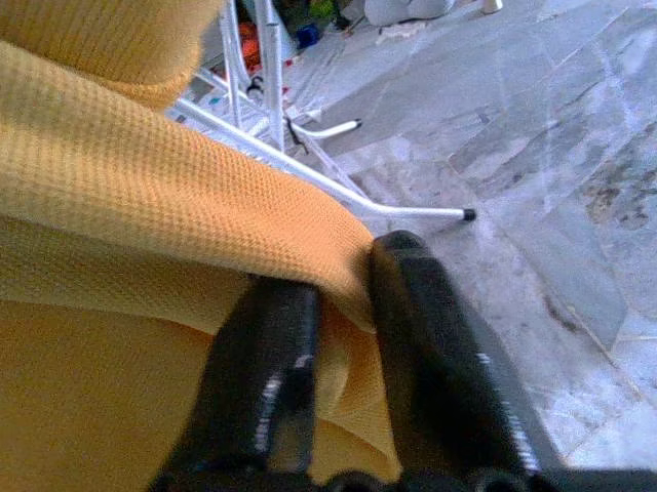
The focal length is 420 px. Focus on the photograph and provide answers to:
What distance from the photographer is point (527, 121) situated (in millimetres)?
1049

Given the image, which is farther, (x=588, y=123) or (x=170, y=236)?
(x=588, y=123)

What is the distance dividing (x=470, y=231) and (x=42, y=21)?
93.4 cm

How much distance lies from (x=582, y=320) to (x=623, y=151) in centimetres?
41.9

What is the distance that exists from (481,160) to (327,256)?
3.431 feet

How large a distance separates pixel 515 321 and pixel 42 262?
828 mm

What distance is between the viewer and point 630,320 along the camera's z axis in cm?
71.3

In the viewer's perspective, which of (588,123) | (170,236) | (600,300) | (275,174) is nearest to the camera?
(170,236)

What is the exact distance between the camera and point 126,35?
0.202 feet

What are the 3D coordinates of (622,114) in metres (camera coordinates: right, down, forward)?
(0.682, -0.294, 0.955)

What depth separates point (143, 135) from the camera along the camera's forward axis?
61 mm

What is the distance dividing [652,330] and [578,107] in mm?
584

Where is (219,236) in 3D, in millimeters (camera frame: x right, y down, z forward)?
(-16, -1, 61)

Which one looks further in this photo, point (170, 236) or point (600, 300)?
point (600, 300)

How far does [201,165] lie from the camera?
0.215ft

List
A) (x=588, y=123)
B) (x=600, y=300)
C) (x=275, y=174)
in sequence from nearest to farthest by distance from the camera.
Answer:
(x=275, y=174) < (x=600, y=300) < (x=588, y=123)

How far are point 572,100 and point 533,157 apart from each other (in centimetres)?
21.0

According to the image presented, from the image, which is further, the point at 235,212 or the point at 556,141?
the point at 556,141

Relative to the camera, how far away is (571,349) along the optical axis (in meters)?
0.718

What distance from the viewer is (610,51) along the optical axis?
109.0 cm

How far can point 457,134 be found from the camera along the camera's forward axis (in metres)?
1.113

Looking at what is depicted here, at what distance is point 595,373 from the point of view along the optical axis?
68.4cm

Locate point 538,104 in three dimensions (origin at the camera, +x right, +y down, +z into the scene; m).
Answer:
(0.546, -0.356, 1.071)
